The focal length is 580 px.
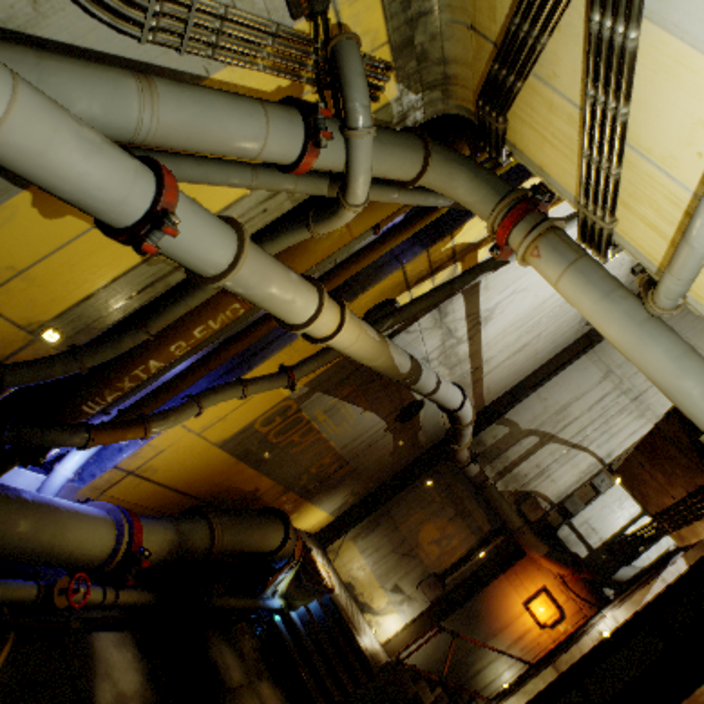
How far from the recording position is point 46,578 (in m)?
7.22

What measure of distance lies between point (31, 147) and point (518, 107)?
4.31m

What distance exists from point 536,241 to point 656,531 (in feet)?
32.2

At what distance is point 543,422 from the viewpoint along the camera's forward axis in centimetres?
1683

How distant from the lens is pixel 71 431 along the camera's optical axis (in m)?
6.43

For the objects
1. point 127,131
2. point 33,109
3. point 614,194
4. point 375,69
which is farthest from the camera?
point 375,69

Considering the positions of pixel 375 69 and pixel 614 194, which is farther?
pixel 375 69

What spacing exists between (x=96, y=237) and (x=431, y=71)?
382cm

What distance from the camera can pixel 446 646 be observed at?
1510 cm

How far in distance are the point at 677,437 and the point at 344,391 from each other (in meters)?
5.77

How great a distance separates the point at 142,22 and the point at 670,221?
438 cm

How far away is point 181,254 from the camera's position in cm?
456

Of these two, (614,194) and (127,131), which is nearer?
(127,131)

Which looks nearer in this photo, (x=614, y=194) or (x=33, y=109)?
(x=33, y=109)

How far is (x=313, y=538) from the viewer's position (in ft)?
54.2

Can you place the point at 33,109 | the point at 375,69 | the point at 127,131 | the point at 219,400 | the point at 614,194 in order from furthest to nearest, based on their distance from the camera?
1. the point at 219,400
2. the point at 375,69
3. the point at 614,194
4. the point at 127,131
5. the point at 33,109

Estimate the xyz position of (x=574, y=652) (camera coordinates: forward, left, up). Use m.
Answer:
(12.19, -4.79, -6.41)

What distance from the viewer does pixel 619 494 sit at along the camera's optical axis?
15.6 meters

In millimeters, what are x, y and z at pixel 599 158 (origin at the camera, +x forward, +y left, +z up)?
(4781, -2126, 1655)

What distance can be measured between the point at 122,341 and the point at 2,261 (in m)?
1.46

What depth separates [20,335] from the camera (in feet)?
19.3

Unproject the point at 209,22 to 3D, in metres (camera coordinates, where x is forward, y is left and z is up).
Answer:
(4.49, 1.08, 2.54)

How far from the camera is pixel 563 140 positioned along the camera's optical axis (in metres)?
5.27
